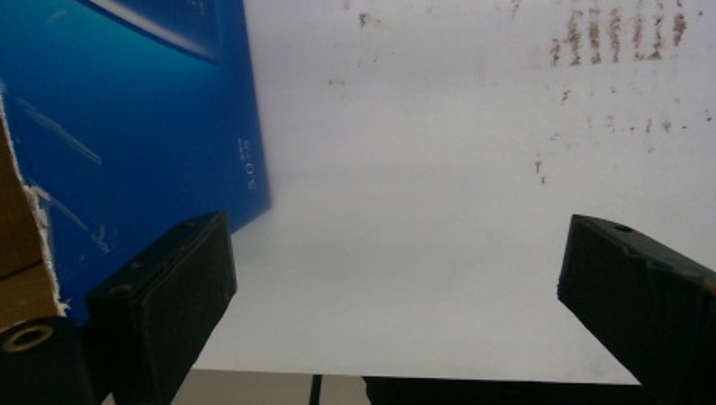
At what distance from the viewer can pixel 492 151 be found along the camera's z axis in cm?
23.6

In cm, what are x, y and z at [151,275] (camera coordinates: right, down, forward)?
(-3.8, 1.3, 6.7)

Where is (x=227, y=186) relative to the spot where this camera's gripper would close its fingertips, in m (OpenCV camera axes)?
(-0.080, -0.016, 0.084)

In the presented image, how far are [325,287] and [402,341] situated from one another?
0.236 ft

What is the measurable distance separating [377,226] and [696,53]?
214 mm

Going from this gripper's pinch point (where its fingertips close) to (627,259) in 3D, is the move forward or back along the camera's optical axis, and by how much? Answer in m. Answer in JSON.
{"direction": "back", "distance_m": 0.039}

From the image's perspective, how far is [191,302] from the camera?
0.077m

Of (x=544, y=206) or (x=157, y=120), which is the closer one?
(x=157, y=120)

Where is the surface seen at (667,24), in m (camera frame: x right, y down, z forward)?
(0.176, -0.102, 0.208)

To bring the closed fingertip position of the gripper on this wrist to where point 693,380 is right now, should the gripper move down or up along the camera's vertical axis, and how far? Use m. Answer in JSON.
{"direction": "down", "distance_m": 0.023}

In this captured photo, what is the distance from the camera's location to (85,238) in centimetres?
10.8

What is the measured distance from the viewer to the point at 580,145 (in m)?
0.229

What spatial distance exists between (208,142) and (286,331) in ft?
0.557

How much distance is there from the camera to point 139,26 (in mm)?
135

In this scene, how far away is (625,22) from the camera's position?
8.27 inches

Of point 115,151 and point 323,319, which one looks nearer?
point 115,151

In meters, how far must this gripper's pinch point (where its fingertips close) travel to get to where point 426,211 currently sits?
0.142

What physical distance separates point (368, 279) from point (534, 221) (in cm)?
12.0

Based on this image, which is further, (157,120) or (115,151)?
(157,120)

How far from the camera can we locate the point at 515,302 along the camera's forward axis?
26.0cm

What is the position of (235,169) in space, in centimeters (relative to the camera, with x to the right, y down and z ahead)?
(-7.0, -1.9, 20.9)

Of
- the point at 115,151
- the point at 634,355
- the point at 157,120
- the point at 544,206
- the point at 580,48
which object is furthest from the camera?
the point at 544,206

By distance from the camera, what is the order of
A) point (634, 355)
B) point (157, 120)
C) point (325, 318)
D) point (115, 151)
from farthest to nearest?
1. point (325, 318)
2. point (157, 120)
3. point (115, 151)
4. point (634, 355)

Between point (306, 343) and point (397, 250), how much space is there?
4.19 inches

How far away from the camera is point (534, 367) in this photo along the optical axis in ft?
0.886

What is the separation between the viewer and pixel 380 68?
0.232 meters

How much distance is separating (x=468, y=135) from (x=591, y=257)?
162 mm
